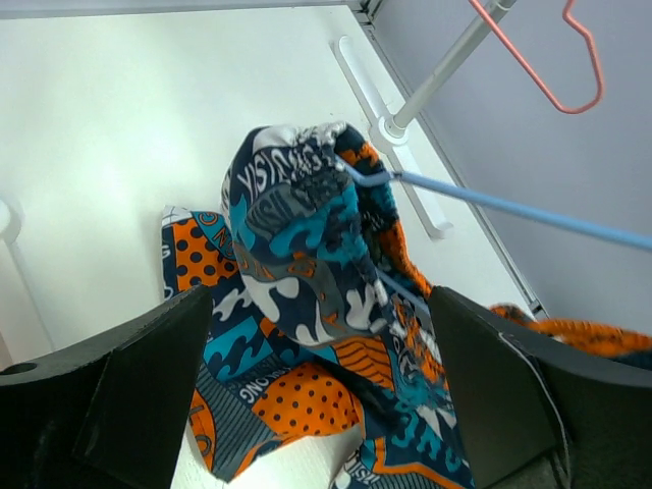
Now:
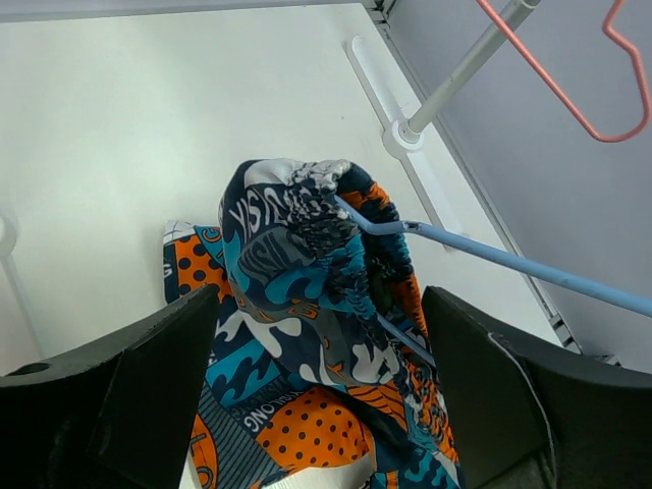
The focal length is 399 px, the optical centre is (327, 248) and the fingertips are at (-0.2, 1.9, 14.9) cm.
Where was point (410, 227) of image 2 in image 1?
[395, 176]
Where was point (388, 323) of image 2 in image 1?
[379, 271]
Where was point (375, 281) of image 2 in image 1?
[366, 234]
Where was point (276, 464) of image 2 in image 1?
[271, 430]
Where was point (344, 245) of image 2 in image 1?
[341, 194]
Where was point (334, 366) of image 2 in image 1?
[329, 316]
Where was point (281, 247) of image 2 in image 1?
[285, 201]
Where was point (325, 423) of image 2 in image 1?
[317, 393]
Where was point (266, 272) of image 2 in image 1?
[270, 229]
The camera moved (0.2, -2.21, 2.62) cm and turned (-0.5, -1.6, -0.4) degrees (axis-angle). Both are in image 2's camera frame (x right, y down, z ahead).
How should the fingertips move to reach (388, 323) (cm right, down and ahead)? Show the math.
Same point in image 1: (379, 271)
Lens distortion: small
Without the rotation = (379, 271) rotated by (0.5, 1.6, 0.4) degrees = (390, 268)
Parallax in y = 268 - 323 = -55 px
Pixels from centre = 268 - 248 = 20 px
Depth = (focal length * move down - pixels from centre * move ahead) / parallax = (399 * (-2.21) - 20 * 2.62) / (-55) = (-881.79 - 52.4) / (-55) = -934.19 / (-55) = 17.0 cm
Right of the camera = (x - centre x) * depth / focal length = (388 - 327) * 17.0 / 399 = 2.6 cm
Down from the camera = (y - centre y) * depth / focal length = (323 - 248) * 17.0 / 399 = 3.2 cm
Offset = (right, down, depth) - fingertips = (2.6, 3.2, 17.0) - (-0.2, 1.9, 14.9) = (2.8, 1.3, 2.1) cm
Is that point where the fingertips would close? no
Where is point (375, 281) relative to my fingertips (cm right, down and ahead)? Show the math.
Same point in image 1: (366, 234)
Lens distortion: small
Without the rotation = (366, 234) rotated by (0.5, 1.6, 0.4) degrees = (377, 231)
Parallax in y = 231 - 281 = -50 px
Pixels from centre = 231 - 248 = -17 px
Depth = (focal length * move down - pixels from centre * move ahead) / parallax = (399 * (-2.21) - (-17) * 2.62) / (-50) = (-881.79 - (-44.54)) / (-50) = -837.25 / (-50) = 16.7 cm
Right of the camera = (x - centre x) * depth / focal length = (375 - 327) * 16.7 / 399 = 2.0 cm
Down from the camera = (y - centre y) * depth / focal length = (281 - 248) * 16.7 / 399 = 1.4 cm
Offset = (right, down, depth) - fingertips = (2.0, 1.4, 16.7) - (-0.2, 1.9, 14.9) = (2.2, -0.5, 1.8) cm
Is that point where the fingertips would close? no
